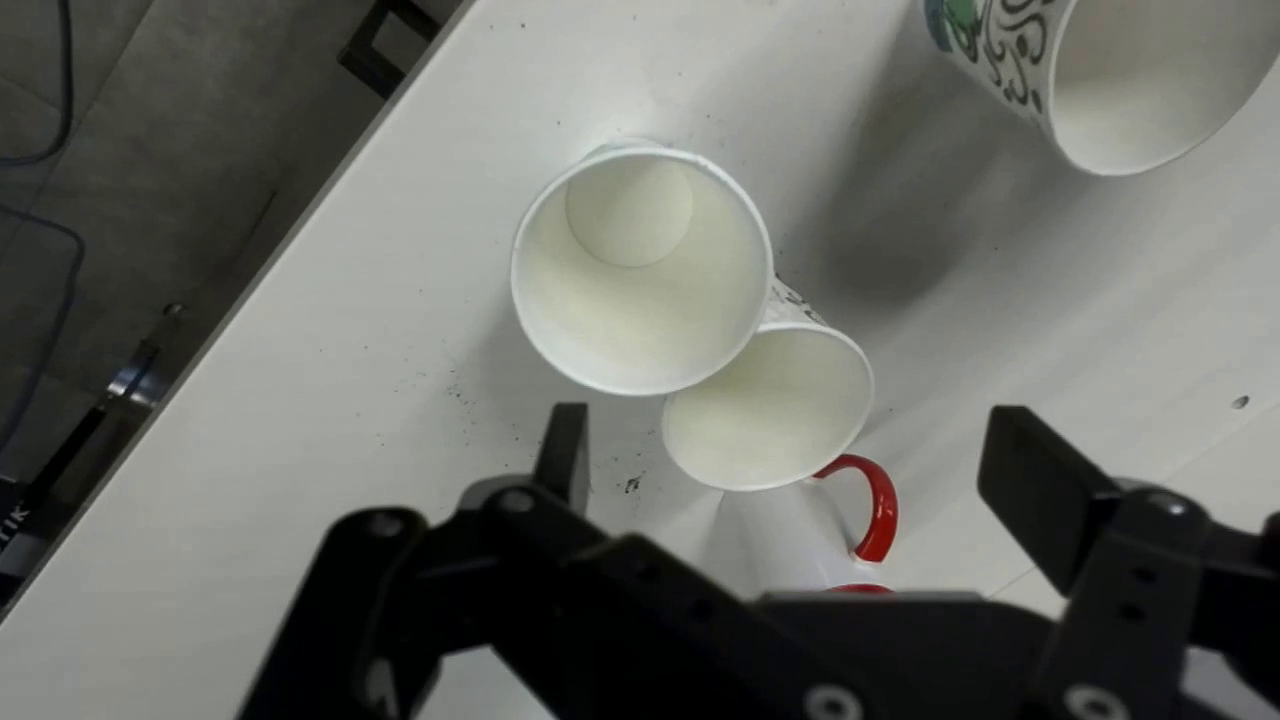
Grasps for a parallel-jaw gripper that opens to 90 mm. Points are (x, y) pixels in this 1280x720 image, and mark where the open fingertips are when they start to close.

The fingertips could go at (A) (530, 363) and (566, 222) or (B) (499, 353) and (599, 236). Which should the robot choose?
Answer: B

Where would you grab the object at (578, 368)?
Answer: [[515, 368], [597, 238]]

